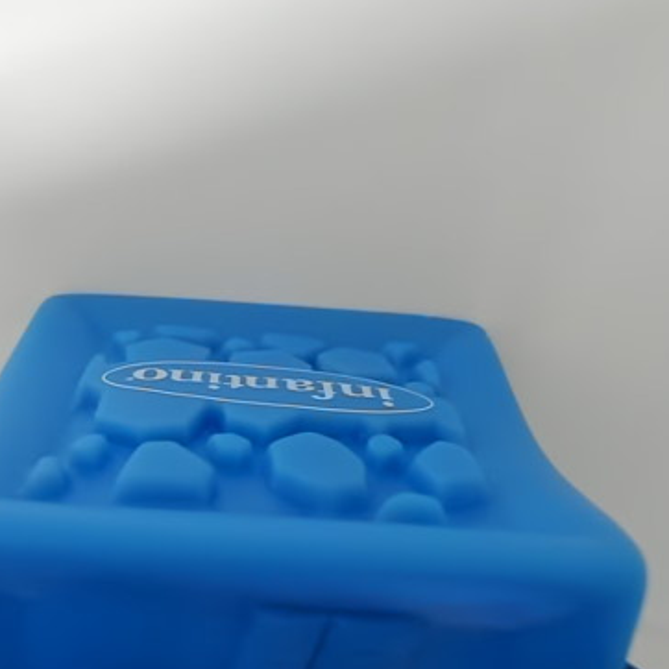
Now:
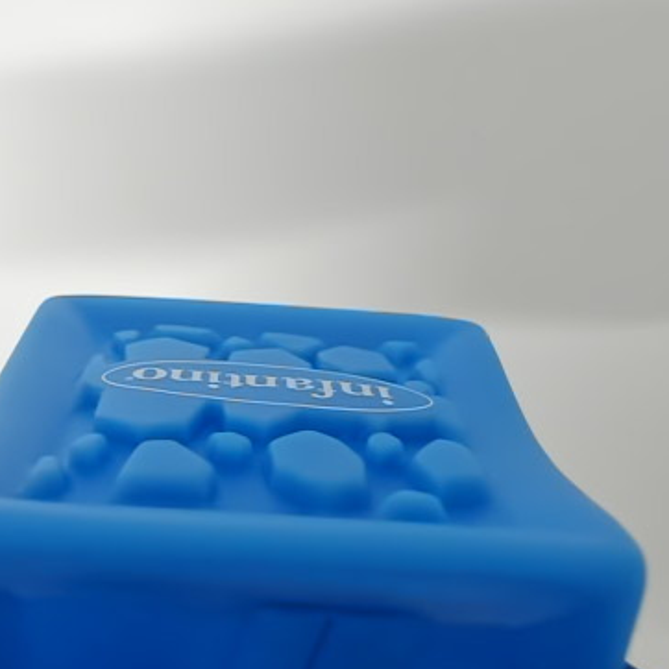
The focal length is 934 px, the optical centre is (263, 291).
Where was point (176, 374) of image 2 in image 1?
moved
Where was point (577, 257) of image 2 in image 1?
hidden
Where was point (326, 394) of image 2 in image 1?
moved
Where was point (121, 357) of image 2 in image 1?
moved
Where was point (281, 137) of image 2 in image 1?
out of view
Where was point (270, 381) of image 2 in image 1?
moved
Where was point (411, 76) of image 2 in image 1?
out of view
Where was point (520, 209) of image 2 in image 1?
hidden
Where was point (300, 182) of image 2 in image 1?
out of view
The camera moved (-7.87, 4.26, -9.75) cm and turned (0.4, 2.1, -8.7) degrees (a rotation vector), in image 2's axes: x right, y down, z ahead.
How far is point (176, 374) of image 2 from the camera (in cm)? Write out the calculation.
In image 1: it moved, so can't triangulate
Estimated depth ~ 9.2 cm
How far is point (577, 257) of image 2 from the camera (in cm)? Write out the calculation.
In image 1: hidden, so can't triangulate
Estimated depth ~ 21.9 cm
